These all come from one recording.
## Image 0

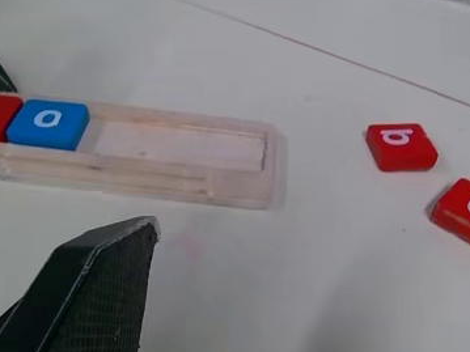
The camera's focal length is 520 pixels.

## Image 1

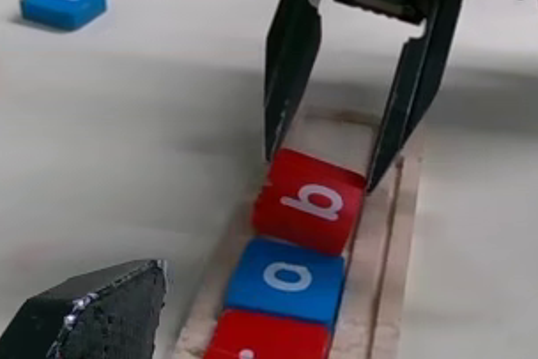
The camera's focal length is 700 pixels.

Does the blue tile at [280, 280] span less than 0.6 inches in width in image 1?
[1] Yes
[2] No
2
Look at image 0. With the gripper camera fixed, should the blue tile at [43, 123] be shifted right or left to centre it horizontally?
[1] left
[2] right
2
